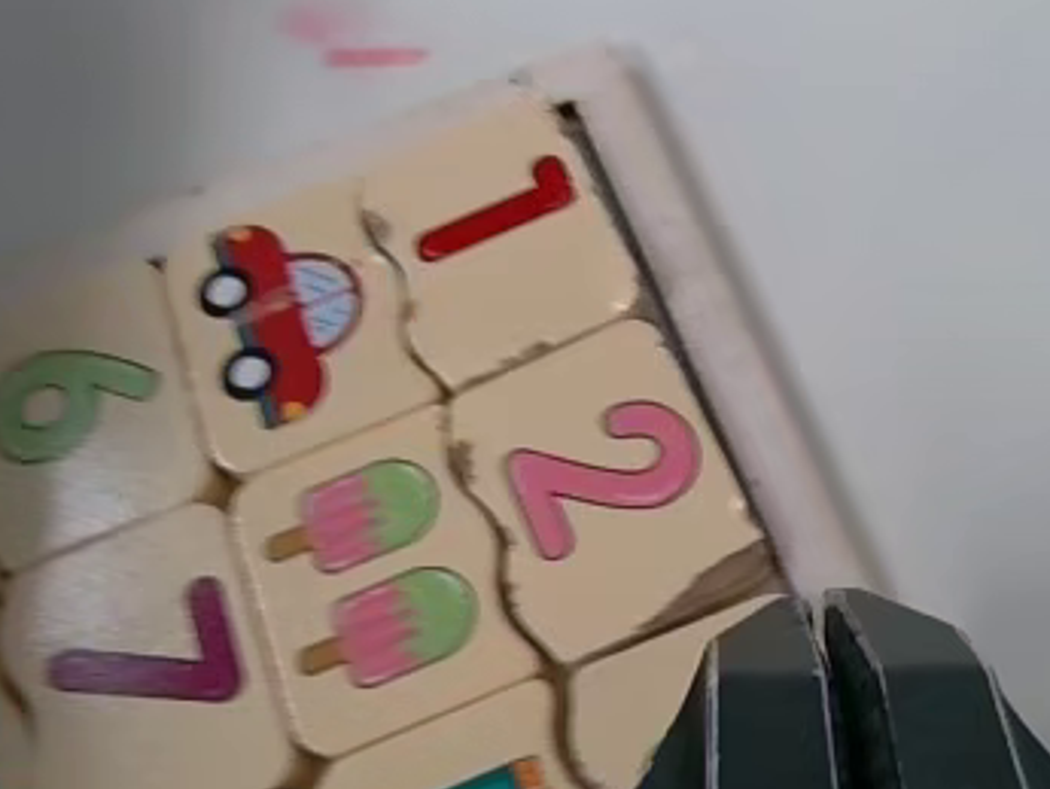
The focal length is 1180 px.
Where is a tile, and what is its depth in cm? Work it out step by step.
Pixel: (132, 650)
Endpoints: (35, 716), (259, 648)
Size in the image = sqrt((259 - 35)^2 + (716 - 648)^2) = 234 px
True size: about 2.6 cm
Depth = focal length * true size / size in the image = 1180 * 2.6 / 234 = 13.1 cm
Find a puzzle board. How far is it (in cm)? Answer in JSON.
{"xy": [248, 574], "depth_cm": 13.3}
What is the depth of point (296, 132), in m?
0.16
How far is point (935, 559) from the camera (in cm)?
12.9
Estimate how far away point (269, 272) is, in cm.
14.7
